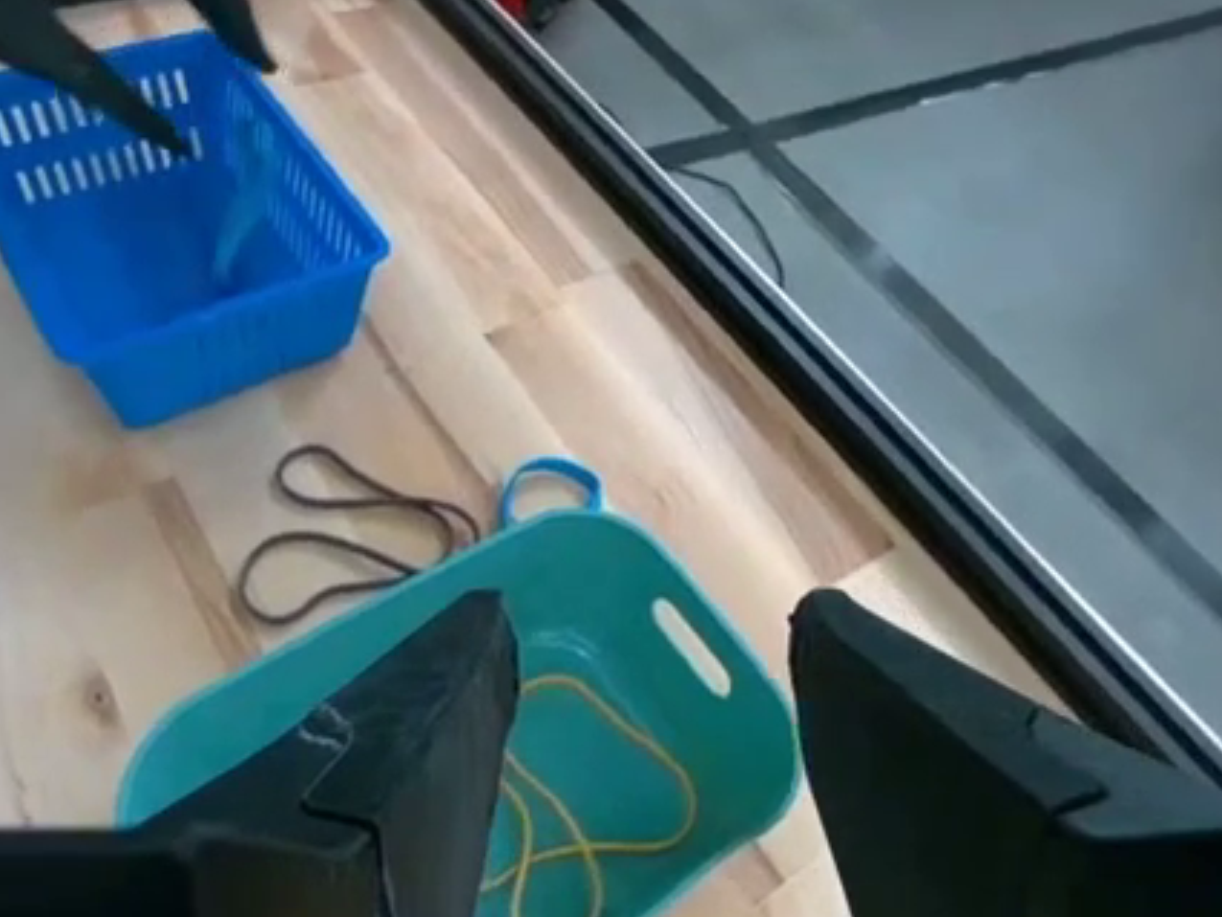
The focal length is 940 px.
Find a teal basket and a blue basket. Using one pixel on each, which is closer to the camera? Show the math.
Teal basket: at (579, 570), depth ≈ 28.3 cm
Blue basket: at (107, 211), depth ≈ 38.9 cm
Depths: 28.3 < 38.9
Answer: teal basket
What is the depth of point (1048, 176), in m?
2.017
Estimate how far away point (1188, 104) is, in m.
2.290
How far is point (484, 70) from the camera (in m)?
0.494
